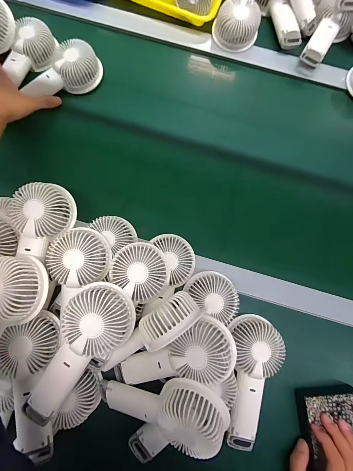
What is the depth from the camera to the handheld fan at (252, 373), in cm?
35.3
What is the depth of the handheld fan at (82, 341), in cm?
29.2
